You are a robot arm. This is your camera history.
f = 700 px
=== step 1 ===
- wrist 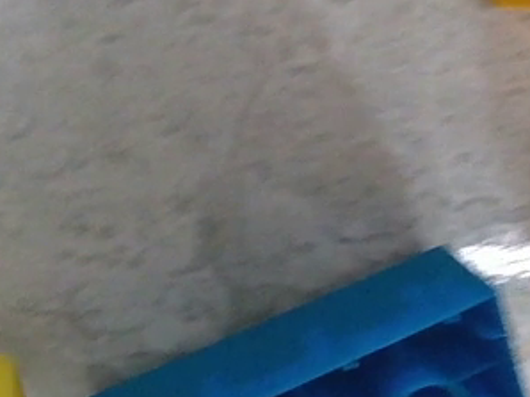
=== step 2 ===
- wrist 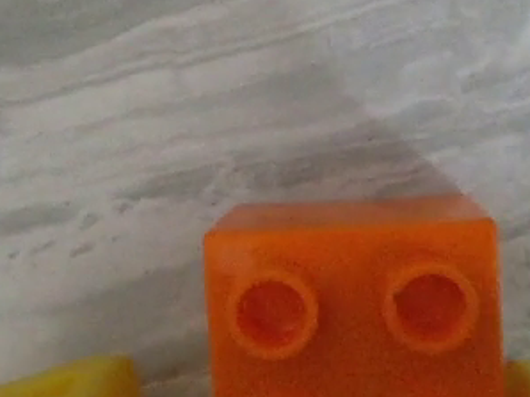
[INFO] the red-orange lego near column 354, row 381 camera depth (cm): 8
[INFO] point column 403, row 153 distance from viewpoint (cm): 9
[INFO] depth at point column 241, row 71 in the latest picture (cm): 9
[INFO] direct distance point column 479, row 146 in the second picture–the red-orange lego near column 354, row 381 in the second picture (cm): 3
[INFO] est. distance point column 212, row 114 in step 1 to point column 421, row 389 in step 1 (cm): 5
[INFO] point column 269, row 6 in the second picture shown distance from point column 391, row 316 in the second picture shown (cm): 4
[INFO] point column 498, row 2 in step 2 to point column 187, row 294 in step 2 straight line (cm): 6
